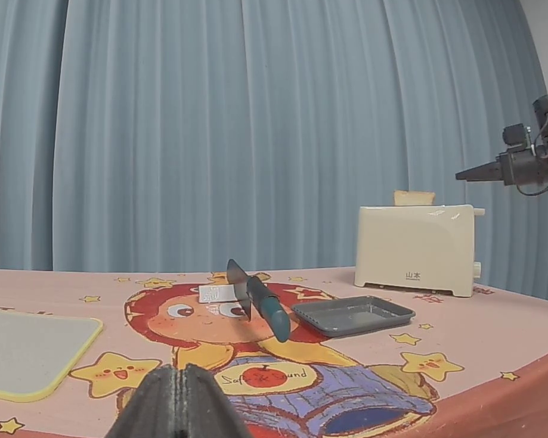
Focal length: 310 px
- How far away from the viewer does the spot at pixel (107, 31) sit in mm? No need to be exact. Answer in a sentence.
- The camera's distance to the spot at pixel (107, 31) comes out to 1048 mm.
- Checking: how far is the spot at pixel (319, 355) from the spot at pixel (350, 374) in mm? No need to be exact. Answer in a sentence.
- As the crow flies, the spot at pixel (319, 355) to the spot at pixel (350, 374) is 47 mm.
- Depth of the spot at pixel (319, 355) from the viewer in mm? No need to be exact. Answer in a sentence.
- Relative to the camera, the spot at pixel (319, 355) sits at a depth of 327 mm.
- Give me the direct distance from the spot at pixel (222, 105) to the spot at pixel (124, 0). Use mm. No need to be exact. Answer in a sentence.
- Between the spot at pixel (222, 105) and the spot at pixel (124, 0), the distance is 676 mm.
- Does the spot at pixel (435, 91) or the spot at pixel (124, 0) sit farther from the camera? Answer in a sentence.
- Of the pair the spot at pixel (435, 91) and the spot at pixel (124, 0), the one farther out is the spot at pixel (435, 91).
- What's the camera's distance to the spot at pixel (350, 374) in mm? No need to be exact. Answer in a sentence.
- The camera depth at the spot at pixel (350, 374) is 286 mm.
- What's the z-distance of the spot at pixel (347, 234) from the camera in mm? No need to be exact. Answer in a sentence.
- From where the picture was taken, the spot at pixel (347, 234) is about 1419 mm away.
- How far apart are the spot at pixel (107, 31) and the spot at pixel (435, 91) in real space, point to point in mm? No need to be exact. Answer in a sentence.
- Measured in 3D, the distance from the spot at pixel (107, 31) to the spot at pixel (435, 91) is 1625 mm.
